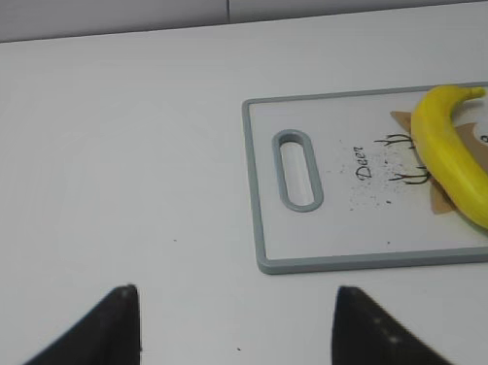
Q1. To get my fingers lined up with the board at pixel x=341, y=258, which way and how far do I move sideways? Answer in centimetres.
A1. right by 9.2cm

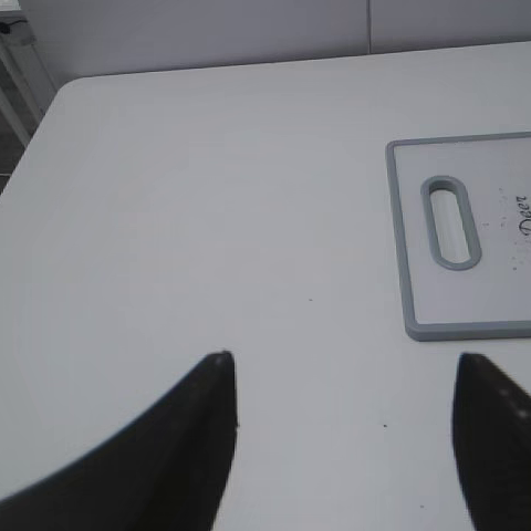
Q2. To get my fingers lined up with the board at pixel x=509, y=321, which way and how far do I move sideways? Answer in centimetres.
A2. right by 12.5cm

